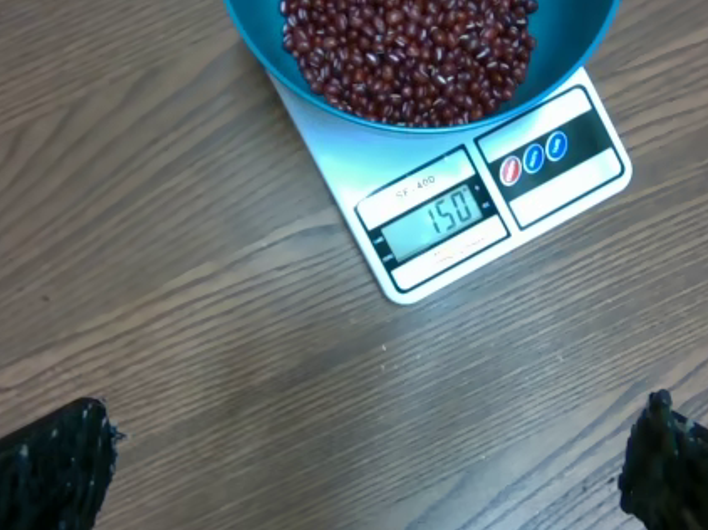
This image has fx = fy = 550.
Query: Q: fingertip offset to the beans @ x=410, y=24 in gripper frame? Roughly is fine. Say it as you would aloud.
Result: Fifteen millimetres right, then fifty-one millimetres up, then two hundred millimetres forward
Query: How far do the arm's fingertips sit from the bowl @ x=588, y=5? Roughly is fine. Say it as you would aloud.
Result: Two hundred fifteen millimetres
